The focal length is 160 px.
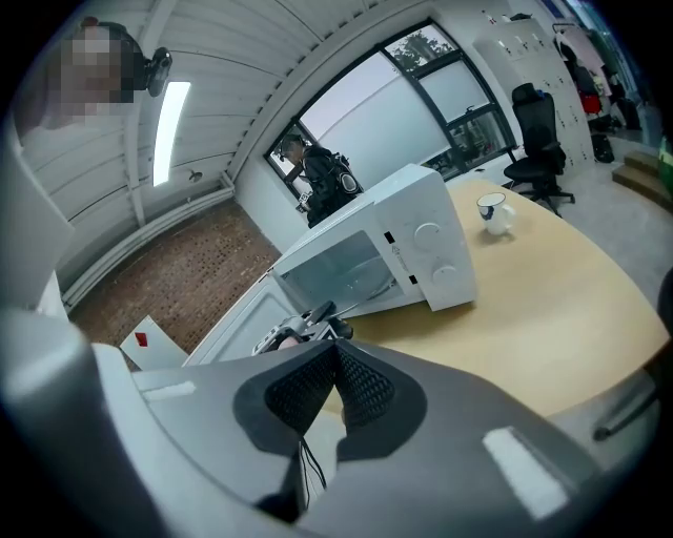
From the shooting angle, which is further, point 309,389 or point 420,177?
point 420,177

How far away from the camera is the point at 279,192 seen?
9.237 ft

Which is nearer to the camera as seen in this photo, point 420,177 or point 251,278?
point 420,177

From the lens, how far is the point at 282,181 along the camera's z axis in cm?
288.5

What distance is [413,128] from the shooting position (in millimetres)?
1726

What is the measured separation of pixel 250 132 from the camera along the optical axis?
2.089 metres

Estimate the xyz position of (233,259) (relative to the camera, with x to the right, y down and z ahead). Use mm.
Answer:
(-2050, -127, 2828)

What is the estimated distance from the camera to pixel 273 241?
11.805ft

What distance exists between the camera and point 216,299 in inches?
92.64

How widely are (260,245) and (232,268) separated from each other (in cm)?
84.0

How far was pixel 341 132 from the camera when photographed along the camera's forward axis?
6.799 ft

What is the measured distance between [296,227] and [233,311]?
305.6cm

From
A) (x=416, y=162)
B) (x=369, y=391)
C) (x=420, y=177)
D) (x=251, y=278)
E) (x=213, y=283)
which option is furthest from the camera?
(x=251, y=278)

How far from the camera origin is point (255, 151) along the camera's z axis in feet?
8.028

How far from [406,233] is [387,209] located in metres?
0.045

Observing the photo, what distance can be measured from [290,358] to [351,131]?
9.450 ft

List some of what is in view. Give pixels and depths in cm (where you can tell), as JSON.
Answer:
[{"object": "white slatted ceiling", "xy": [243, 64]}, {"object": "wooden table", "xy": [547, 316]}, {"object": "open-doored white microwave", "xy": [415, 247], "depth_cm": 22.2}]

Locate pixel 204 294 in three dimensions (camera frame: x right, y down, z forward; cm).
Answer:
(-227.1, 50.3, 223.2)
